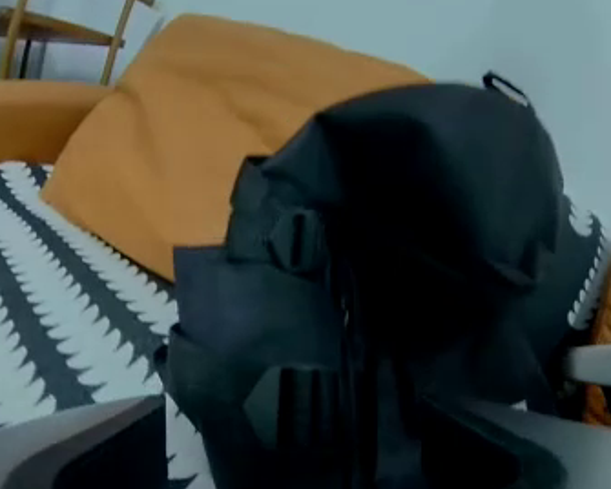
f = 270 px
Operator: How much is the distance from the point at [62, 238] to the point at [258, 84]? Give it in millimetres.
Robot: 265 millimetres
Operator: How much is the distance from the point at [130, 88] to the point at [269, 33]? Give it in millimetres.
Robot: 194 millimetres
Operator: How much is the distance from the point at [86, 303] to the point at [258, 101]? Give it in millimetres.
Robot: 245 millimetres
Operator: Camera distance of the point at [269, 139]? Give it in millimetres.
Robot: 252 millimetres
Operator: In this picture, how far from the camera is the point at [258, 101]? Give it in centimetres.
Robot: 26.6 centimetres
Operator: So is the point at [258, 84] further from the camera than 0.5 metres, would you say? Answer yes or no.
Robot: no
